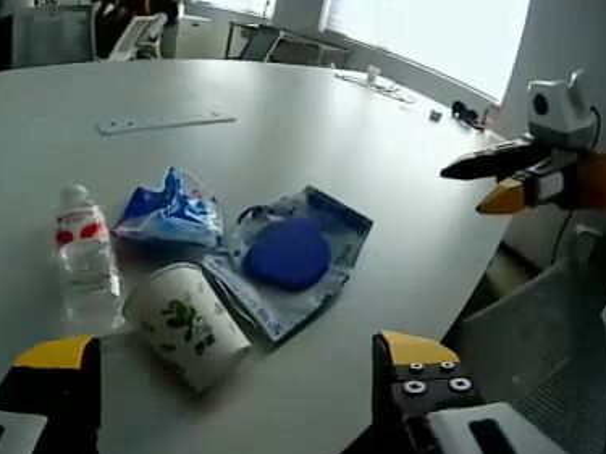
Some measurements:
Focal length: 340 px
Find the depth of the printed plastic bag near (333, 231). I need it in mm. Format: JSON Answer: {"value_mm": 412}
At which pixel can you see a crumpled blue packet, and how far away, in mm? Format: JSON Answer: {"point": [172, 210], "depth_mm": 306}
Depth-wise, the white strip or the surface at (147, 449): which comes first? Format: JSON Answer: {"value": "surface at (147, 449)"}
